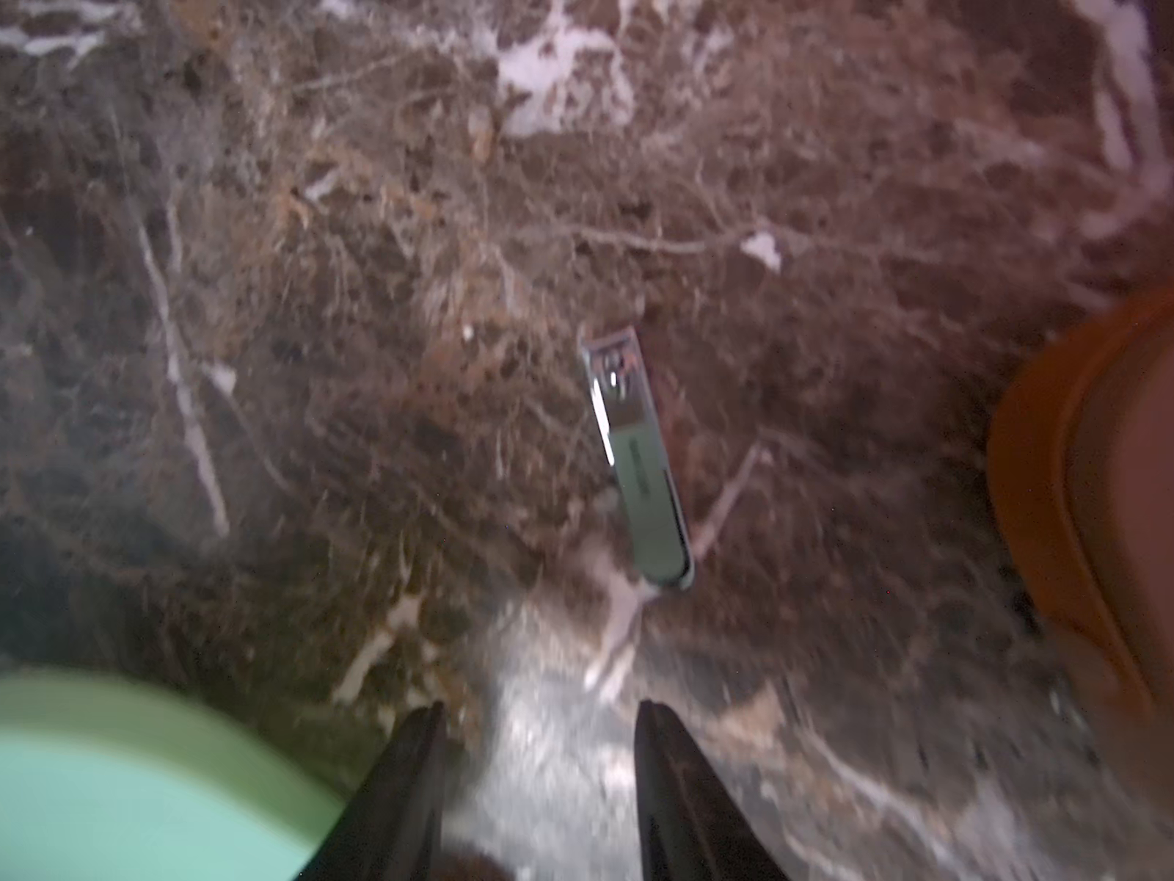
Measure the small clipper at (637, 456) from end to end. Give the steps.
Real size ≈ 5.8 cm
Edge pixels: (606, 337), (671, 587)
Apparent size = √((671 - 606)² + (587 - 337)²) = 258 px
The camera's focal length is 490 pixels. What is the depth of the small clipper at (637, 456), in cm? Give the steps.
Distance from the camera = focal length × real size / apparent size = 490 × 5.8 / 258 = 11.0 cm
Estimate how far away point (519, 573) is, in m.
0.127
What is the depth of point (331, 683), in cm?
14.0
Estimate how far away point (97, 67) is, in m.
0.138
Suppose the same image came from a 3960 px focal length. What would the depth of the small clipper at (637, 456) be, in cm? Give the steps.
Distance from the camera = focal length × real size / apparent size = 3960 × 5.8 / 258 = 89.0 cm
